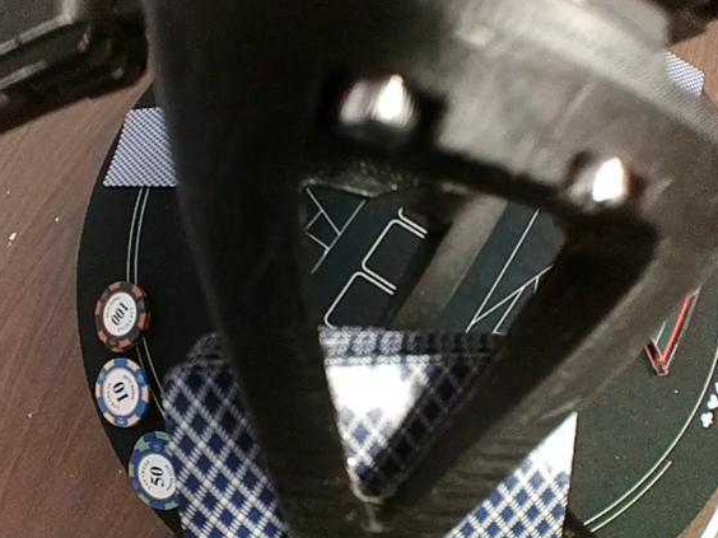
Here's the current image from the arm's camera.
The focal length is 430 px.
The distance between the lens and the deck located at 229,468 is 6cm.
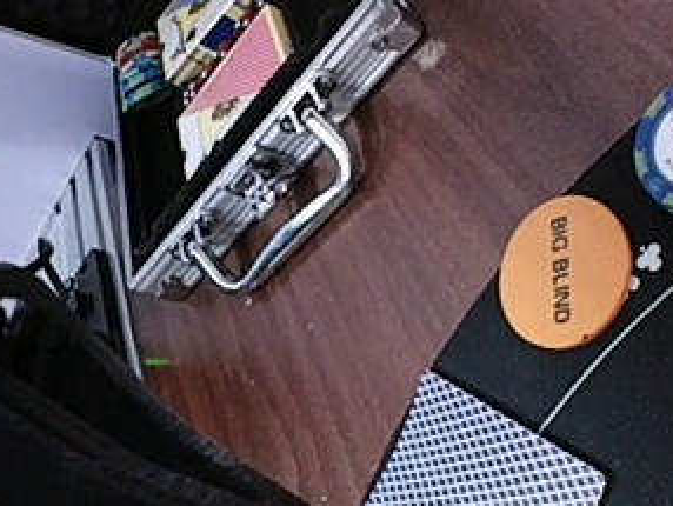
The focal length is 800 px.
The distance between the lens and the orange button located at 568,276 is 24cm.
